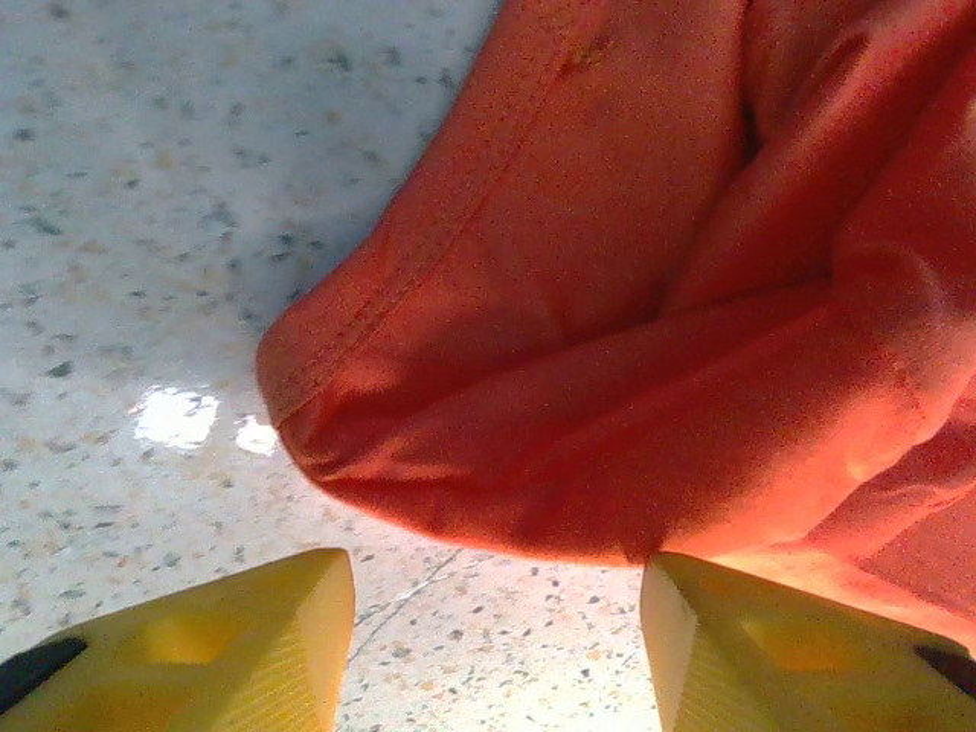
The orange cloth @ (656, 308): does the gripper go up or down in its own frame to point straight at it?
up
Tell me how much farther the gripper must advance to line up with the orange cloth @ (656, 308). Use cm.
approximately 3.9 cm
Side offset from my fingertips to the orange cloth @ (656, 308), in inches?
right: 1.2 in
